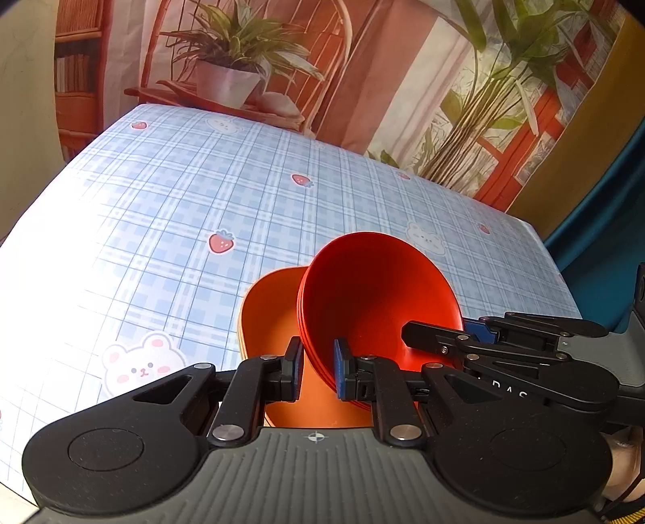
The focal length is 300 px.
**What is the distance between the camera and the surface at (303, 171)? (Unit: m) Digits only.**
0.396

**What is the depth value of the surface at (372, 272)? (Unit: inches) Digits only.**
8.5

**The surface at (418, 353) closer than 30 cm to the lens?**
yes

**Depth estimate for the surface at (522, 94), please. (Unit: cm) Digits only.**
42.1

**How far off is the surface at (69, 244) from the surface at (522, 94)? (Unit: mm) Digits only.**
750

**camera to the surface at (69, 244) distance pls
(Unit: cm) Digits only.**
21.1

